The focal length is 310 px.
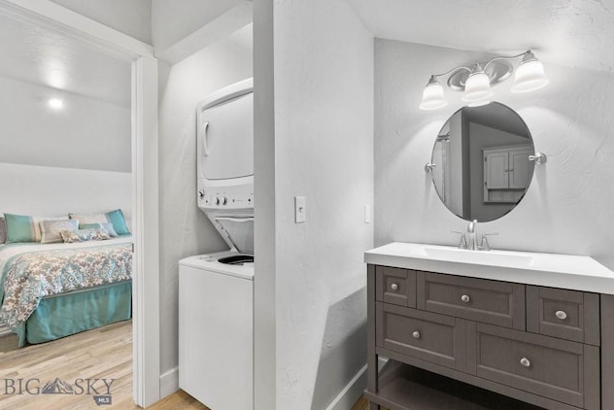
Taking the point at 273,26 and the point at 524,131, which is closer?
the point at 273,26

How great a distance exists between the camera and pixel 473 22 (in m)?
1.57

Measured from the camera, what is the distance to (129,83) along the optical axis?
3.63 meters

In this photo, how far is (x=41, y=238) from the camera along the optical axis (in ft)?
11.9

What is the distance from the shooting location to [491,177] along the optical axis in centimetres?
174

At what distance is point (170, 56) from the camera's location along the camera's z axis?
5.95 feet

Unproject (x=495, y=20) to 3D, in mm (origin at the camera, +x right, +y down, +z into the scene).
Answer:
(936, -912, 1510)

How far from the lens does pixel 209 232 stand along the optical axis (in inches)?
85.3

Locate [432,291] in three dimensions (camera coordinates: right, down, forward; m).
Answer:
(0.57, 0.40, 1.39)

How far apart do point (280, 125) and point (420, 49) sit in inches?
49.8

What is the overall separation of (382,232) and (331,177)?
0.70 meters

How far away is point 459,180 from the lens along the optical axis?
183cm

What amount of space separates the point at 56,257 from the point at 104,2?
93.5 inches

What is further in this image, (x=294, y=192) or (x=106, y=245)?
(x=106, y=245)

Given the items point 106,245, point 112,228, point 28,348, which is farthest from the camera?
point 112,228

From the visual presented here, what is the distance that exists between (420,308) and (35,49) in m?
3.66

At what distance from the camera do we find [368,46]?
6.61ft

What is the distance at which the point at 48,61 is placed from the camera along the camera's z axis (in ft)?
9.72

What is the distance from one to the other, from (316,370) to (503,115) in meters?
1.68

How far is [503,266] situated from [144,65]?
2.06m

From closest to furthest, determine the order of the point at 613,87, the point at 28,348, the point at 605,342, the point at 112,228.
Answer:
the point at 605,342
the point at 613,87
the point at 28,348
the point at 112,228

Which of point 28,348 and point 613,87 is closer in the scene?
point 613,87

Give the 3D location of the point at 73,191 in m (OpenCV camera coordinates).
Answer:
(-3.25, -0.18, 4.25)
